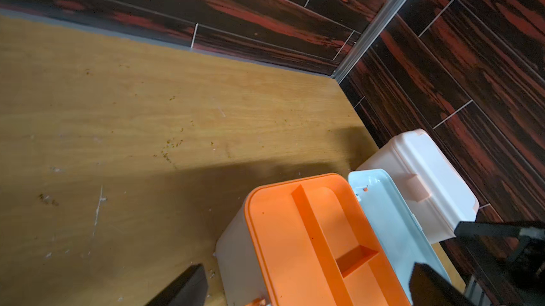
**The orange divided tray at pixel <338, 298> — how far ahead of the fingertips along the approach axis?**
Around 2.8 in.

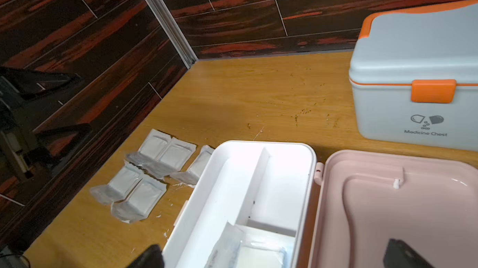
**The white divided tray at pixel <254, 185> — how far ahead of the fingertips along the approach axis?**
Around 6.7 in.

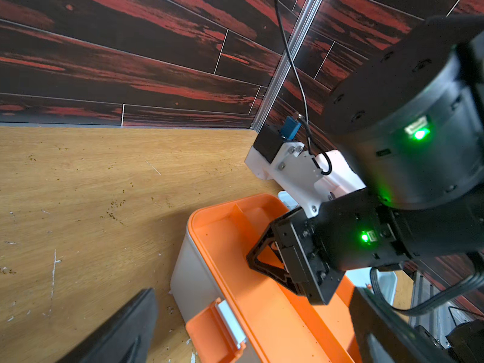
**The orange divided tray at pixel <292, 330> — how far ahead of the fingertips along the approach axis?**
Around 2.3 in.

